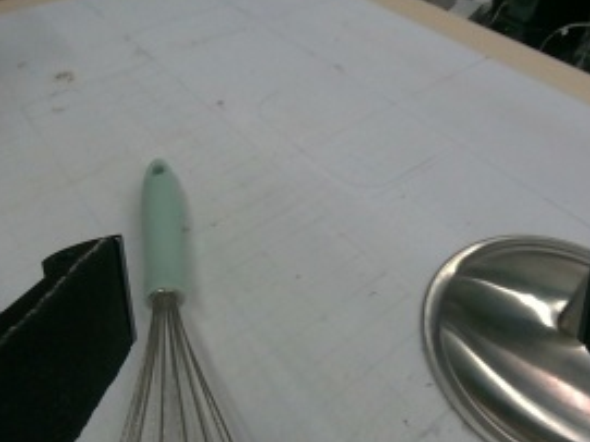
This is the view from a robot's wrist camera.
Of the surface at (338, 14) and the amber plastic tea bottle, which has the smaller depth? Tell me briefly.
I can't tell, because I don't see any amber plastic tea bottle.

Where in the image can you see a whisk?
(166, 238)

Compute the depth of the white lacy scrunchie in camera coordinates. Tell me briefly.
I don't see a white lacy scrunchie.

